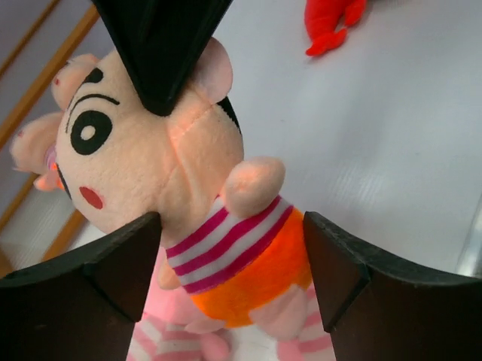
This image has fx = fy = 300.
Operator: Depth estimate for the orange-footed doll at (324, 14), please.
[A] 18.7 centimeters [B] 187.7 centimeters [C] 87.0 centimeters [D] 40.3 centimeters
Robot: D
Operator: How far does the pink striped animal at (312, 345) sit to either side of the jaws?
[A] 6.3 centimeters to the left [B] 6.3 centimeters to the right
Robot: B
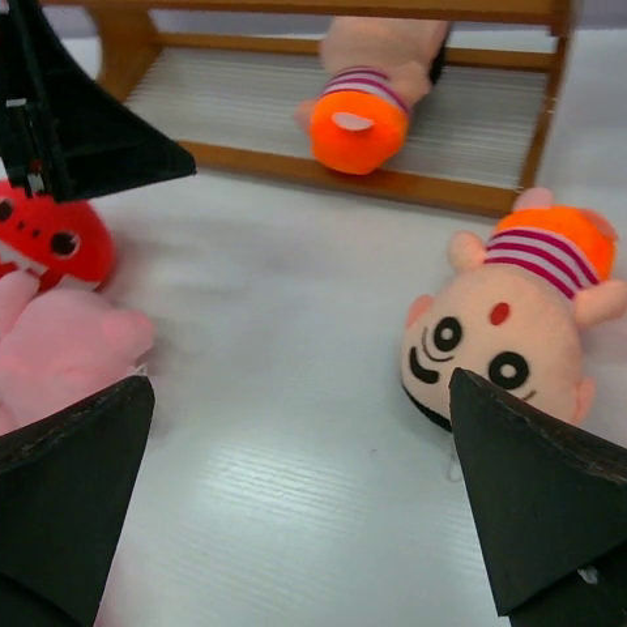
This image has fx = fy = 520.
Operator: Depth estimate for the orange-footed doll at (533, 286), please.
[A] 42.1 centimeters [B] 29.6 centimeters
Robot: B
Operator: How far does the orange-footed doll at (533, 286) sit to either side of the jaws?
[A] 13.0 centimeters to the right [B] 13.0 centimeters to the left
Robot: A
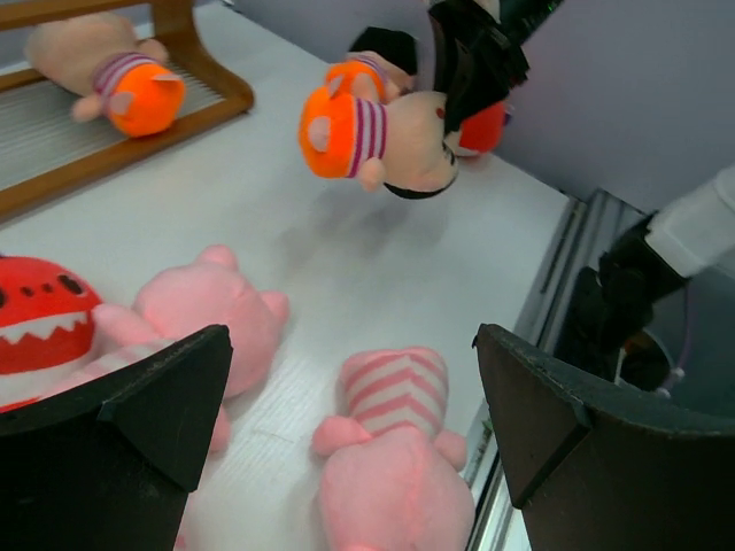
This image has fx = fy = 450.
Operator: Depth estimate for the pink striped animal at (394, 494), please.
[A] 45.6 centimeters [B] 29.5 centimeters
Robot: B
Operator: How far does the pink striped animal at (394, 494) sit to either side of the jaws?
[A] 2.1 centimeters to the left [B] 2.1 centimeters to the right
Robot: B
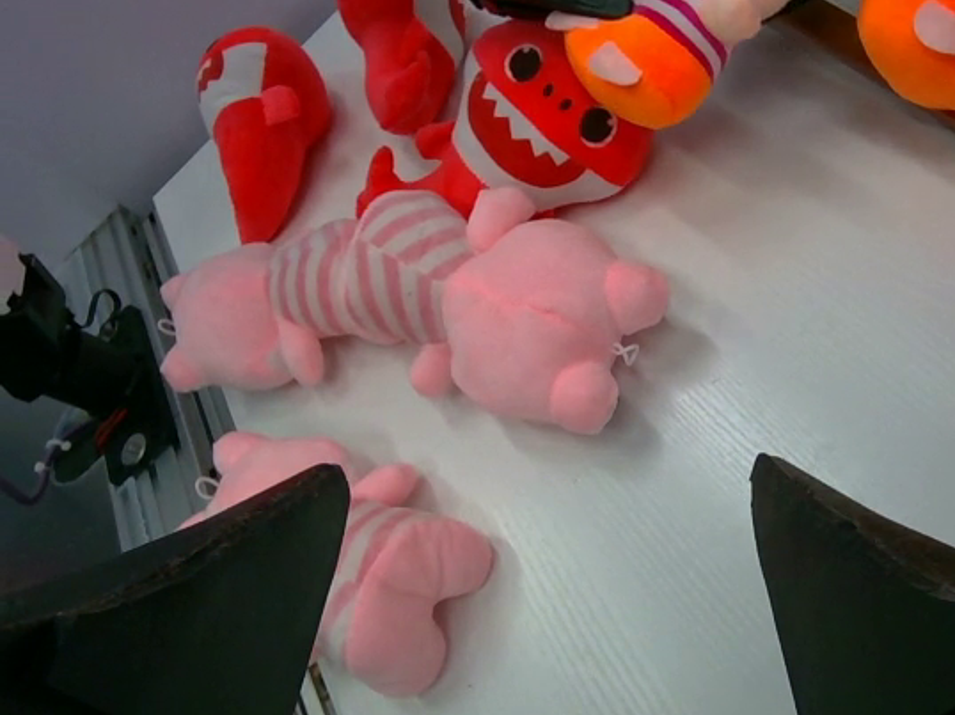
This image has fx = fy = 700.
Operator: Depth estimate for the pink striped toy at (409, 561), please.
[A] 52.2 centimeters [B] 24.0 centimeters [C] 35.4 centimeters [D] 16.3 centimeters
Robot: C
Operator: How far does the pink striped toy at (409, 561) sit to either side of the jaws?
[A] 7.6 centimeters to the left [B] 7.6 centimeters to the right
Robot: A
